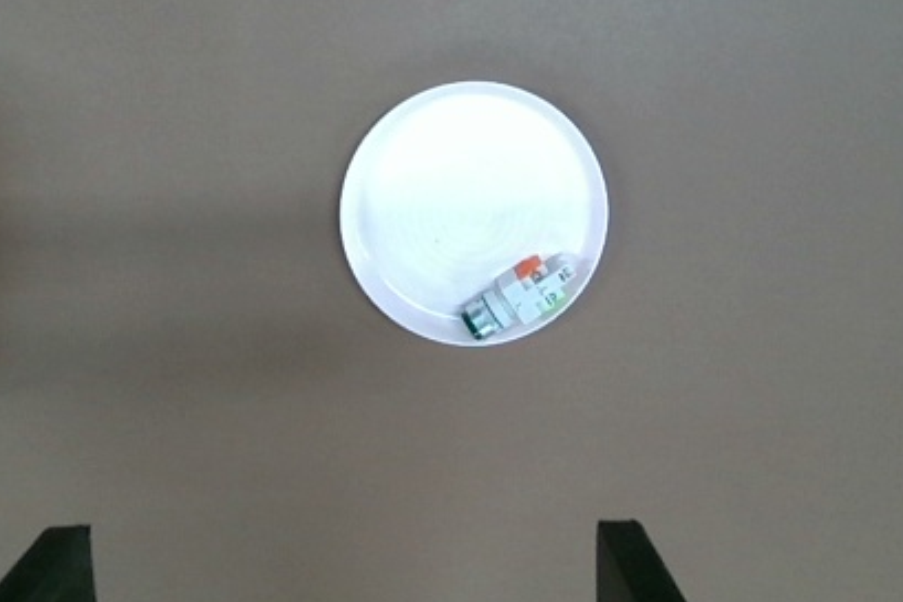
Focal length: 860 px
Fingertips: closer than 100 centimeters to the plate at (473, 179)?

Yes

